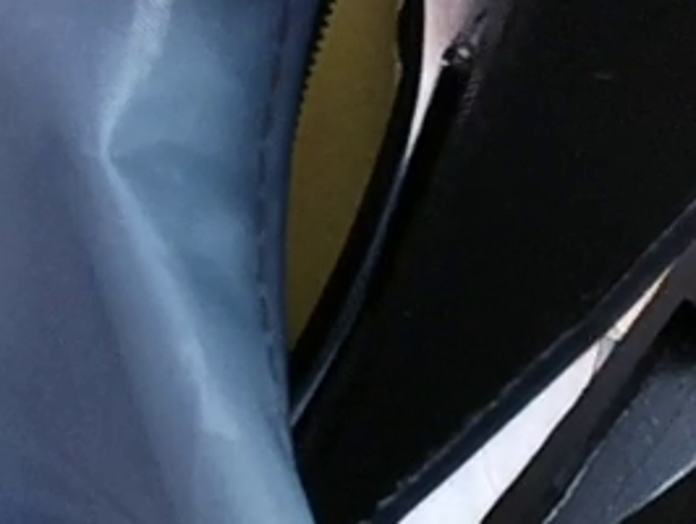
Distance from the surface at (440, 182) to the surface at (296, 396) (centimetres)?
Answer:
2.1 cm
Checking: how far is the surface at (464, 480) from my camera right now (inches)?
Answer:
11.4 in
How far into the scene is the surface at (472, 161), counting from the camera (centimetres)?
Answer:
6.3 cm
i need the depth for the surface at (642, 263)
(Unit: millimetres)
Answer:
61 mm
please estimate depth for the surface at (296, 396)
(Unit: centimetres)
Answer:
7.2 cm
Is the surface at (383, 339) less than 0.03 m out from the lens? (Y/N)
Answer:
N
